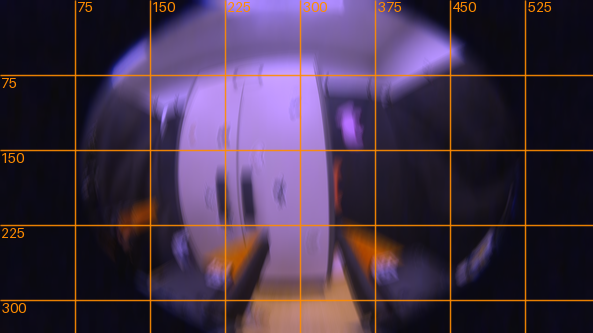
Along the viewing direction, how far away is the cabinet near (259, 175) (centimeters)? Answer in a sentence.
I'd say 44.6 cm.
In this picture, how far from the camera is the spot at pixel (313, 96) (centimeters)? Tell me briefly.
About 45.0 cm.
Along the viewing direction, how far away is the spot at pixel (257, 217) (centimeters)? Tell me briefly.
About 44.3 cm from the camera.
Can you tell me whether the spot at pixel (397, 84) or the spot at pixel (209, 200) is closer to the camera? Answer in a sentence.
The closer one is the spot at pixel (209, 200).
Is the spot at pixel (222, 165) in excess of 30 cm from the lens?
yep
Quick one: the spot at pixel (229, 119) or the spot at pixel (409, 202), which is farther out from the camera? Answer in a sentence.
The spot at pixel (409, 202) is the more distant one.
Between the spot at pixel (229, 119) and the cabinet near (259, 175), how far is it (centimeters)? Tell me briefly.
~25.1 cm
